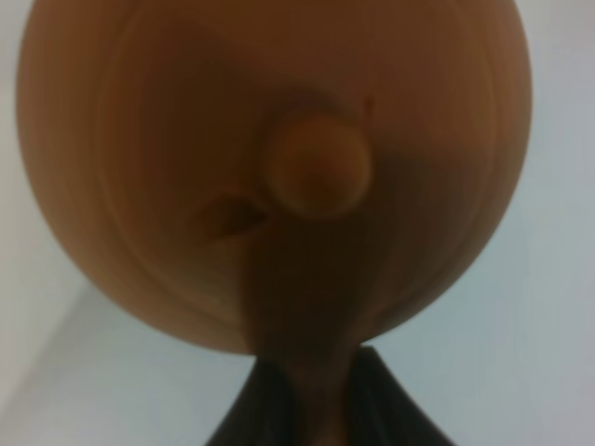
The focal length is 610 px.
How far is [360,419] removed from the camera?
0.09 metres

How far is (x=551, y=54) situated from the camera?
0.18 m

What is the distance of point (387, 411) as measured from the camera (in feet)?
0.30

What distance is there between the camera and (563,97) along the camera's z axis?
0.623ft

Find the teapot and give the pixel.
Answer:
(269, 158)

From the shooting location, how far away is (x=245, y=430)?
8.8 cm

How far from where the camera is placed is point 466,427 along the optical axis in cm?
23.0

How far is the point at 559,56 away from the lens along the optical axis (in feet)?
0.61
